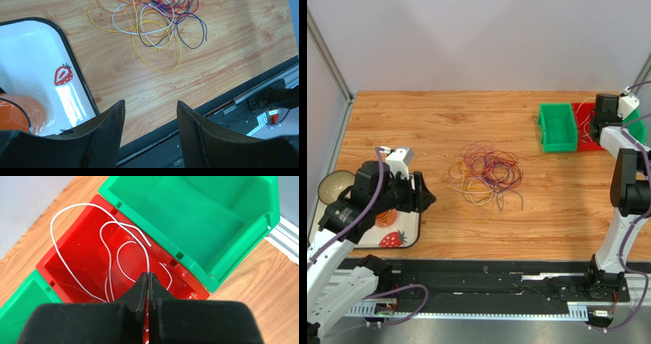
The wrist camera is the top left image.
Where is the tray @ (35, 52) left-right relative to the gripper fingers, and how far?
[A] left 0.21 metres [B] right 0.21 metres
A
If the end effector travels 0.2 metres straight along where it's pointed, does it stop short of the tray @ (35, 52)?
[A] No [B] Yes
A
